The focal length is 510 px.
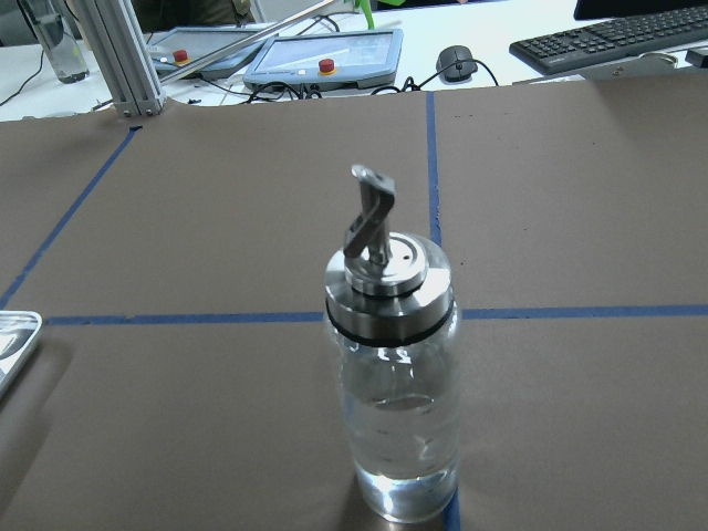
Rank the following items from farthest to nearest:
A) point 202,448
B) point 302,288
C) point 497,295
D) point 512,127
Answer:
point 512,127 > point 302,288 > point 497,295 > point 202,448

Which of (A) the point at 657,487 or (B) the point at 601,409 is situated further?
(B) the point at 601,409

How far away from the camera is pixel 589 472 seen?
0.974 feet

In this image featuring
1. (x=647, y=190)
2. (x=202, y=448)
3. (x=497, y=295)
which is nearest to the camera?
(x=202, y=448)

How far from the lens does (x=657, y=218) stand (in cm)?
45.3

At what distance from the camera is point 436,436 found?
0.235m

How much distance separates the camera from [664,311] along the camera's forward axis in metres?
0.377

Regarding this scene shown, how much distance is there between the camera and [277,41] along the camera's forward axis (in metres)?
1.106

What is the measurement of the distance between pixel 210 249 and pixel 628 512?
1.266 feet

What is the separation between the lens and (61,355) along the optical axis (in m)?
0.407

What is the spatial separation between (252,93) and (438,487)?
0.869 meters

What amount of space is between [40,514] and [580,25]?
118.2cm

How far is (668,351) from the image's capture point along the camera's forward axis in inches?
13.86

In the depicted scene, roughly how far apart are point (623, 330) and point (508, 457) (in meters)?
0.136

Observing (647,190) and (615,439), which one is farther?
(647,190)

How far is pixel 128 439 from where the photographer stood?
0.345 m

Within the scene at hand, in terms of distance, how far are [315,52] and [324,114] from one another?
17.32 inches

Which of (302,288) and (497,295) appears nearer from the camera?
(497,295)

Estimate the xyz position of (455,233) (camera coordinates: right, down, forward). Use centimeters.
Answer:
(9.1, -2.7, 46.7)

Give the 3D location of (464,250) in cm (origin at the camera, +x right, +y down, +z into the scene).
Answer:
(9.5, -1.2, 44.9)

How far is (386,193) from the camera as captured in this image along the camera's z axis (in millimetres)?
173

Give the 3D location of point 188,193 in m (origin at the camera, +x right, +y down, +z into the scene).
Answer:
(-0.184, -0.078, 0.564)

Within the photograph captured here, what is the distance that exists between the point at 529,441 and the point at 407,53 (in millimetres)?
910
